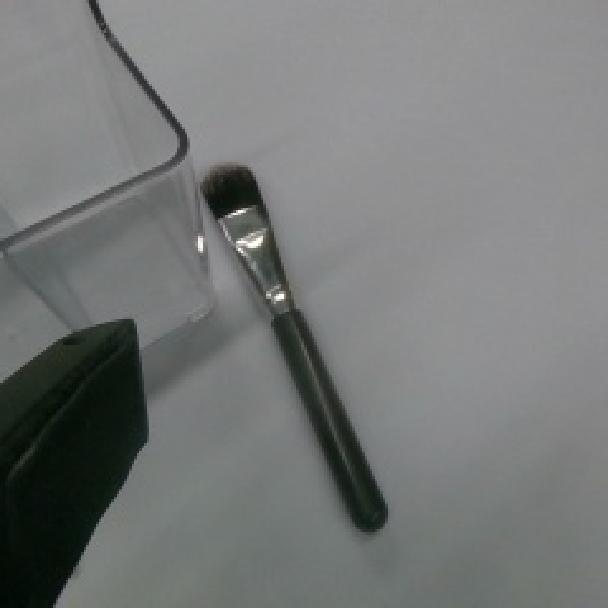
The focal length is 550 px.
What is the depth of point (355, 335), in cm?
19.6
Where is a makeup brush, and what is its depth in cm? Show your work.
Position in the image: (229, 183)
Edge pixels: (219, 165), (383, 522)
Span in the image = sqrt((383 - 219)**2 + (522 - 165)**2) = 393 px
Actual span ~ 14.1 cm
Depth = focal length * actual span / span in the image = 550 * 14.1 / 393 = 19.7 cm
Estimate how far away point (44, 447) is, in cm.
6.5
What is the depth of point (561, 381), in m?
0.200
